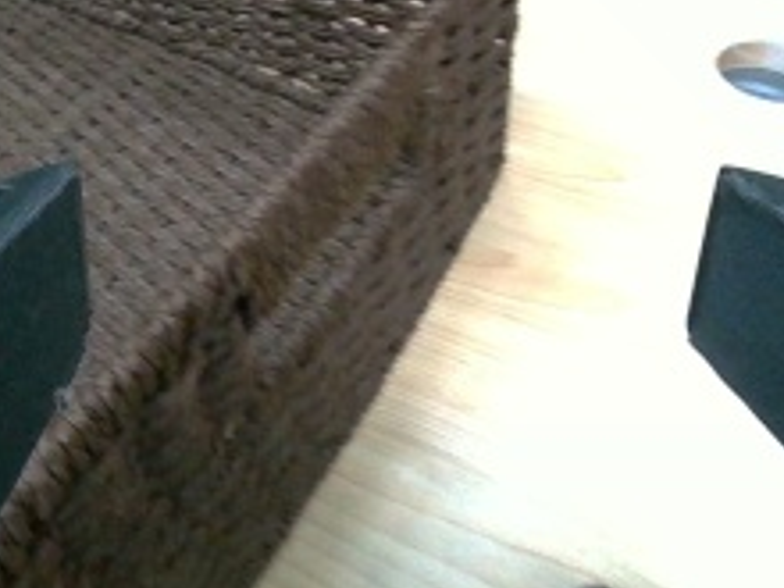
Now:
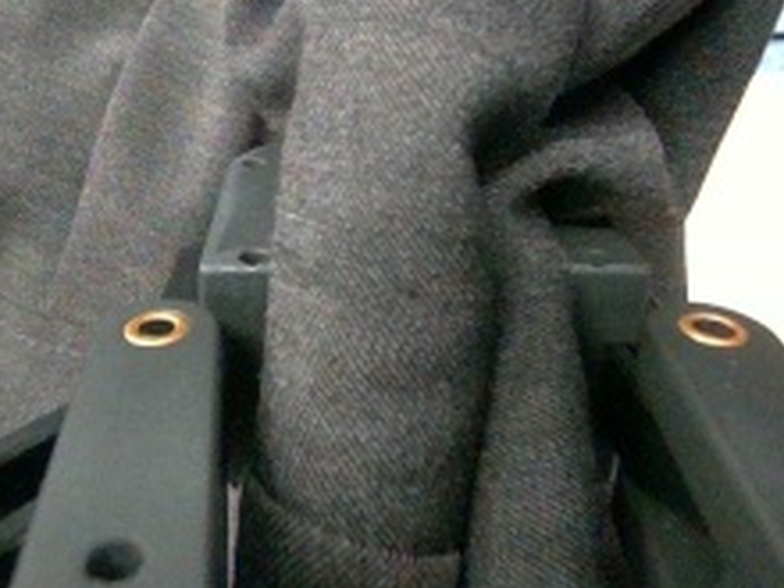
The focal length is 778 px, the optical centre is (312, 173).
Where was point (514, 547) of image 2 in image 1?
out of view
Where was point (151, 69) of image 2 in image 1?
out of view
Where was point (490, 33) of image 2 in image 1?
out of view
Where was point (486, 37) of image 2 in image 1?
out of view
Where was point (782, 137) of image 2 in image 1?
out of view
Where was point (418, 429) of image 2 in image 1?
out of view
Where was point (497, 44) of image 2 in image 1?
out of view
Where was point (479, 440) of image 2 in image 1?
out of view
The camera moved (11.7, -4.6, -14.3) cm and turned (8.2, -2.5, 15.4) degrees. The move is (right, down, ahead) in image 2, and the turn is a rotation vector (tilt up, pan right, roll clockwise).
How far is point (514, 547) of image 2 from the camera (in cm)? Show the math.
In image 1: out of view, so can't triangulate
Estimated depth ≈ 6.6 cm
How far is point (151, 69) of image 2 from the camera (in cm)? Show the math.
In image 1: out of view, so can't triangulate
Estimated depth ≈ 11.2 cm
